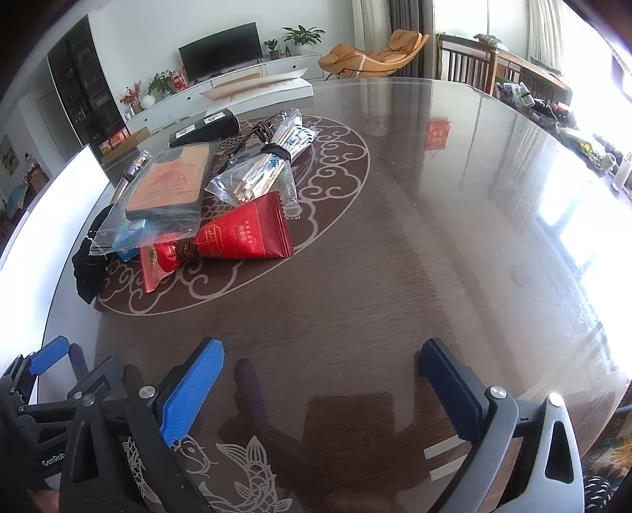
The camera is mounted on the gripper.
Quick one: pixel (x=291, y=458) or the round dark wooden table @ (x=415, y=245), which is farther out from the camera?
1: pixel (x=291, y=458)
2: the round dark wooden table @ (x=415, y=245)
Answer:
2
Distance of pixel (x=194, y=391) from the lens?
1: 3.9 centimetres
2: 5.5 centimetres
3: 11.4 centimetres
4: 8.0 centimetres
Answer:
4
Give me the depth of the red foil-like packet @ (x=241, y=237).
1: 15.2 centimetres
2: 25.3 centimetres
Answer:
1
